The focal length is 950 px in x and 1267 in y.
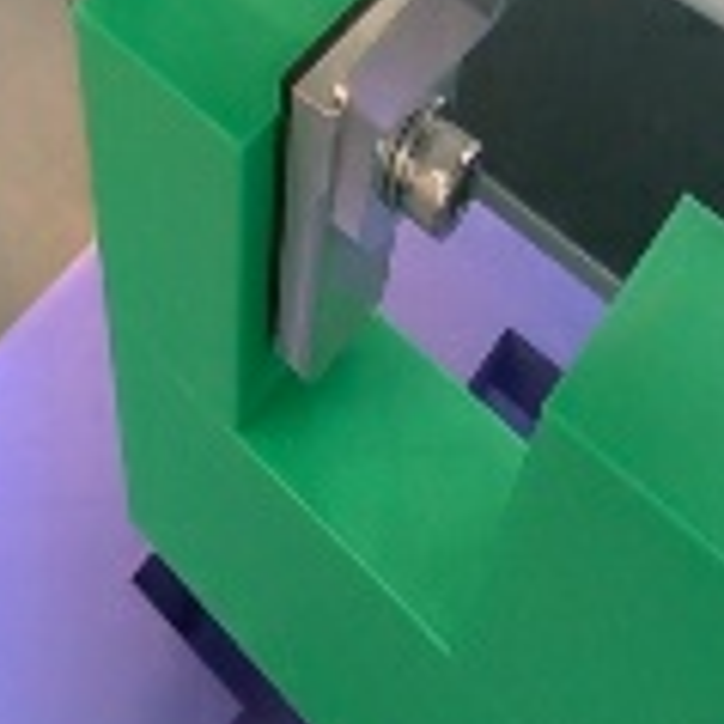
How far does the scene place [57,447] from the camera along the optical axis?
22.8 centimetres

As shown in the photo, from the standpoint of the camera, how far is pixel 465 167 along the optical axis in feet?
0.388

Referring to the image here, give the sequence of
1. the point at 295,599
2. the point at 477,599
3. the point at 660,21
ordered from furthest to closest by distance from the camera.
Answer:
the point at 660,21, the point at 295,599, the point at 477,599

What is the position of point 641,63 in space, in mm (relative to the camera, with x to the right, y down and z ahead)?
(87, -71, 325)

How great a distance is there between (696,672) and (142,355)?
0.093 m

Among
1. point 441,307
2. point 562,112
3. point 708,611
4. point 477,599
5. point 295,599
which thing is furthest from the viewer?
point 562,112

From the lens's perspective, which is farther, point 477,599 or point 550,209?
point 550,209

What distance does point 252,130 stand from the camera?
0.383 feet

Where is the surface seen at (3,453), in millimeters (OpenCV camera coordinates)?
(-89, 17, 225)

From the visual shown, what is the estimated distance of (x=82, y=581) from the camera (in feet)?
0.702

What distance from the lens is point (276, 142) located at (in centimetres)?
12.1

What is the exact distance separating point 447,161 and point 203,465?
0.068m

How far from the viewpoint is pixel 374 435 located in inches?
6.15

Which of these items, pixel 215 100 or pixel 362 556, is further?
pixel 362 556

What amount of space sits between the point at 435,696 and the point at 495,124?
0.797 feet

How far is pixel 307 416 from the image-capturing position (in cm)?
15.6

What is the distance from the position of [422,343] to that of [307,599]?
0.101m

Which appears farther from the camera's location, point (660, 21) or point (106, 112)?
point (660, 21)

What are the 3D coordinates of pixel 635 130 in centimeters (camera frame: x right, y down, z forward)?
(8.8, -5.7, 33.7)

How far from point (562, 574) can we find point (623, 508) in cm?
1.4

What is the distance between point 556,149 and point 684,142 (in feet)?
0.140

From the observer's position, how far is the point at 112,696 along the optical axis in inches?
7.99

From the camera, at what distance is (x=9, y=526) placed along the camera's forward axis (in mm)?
217
